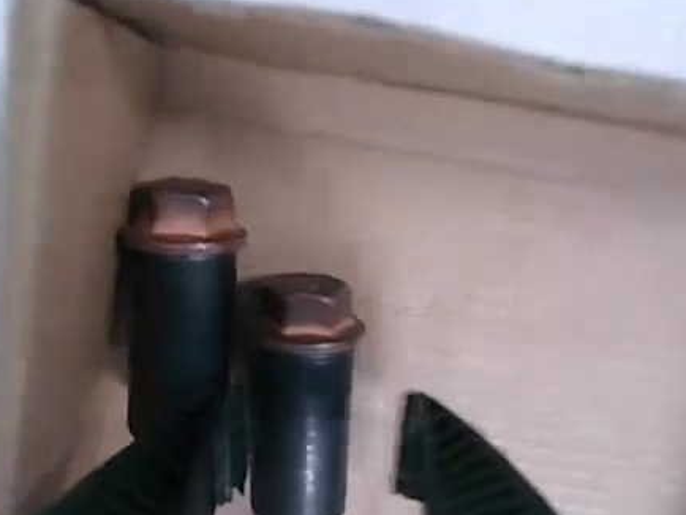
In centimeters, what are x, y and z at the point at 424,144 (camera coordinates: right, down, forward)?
(1.4, -1.9, 12.3)

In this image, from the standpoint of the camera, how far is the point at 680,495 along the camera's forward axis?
144mm

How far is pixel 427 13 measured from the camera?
12.2 cm

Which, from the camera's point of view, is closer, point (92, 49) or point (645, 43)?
point (92, 49)

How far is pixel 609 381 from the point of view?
137 mm

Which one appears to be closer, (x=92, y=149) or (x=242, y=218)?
(x=92, y=149)

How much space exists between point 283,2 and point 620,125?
0.197ft

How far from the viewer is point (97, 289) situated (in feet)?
0.360

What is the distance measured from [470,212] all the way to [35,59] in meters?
0.077

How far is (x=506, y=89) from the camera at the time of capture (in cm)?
10.2

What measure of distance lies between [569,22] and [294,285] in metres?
0.064

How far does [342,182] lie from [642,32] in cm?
5.6

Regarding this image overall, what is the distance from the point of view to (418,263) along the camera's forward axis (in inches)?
5.04

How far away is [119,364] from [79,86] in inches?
2.36

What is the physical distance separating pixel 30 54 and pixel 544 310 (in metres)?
0.096

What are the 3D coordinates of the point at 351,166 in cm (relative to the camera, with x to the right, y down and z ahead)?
(0.1, -1.5, 12.3)

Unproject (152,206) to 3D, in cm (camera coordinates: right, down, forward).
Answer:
(-2.9, -0.8, 10.8)

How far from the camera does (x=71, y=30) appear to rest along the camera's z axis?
78 mm

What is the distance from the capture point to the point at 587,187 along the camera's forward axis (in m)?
0.128

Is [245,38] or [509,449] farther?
[509,449]

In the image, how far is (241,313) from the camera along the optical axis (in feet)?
0.415
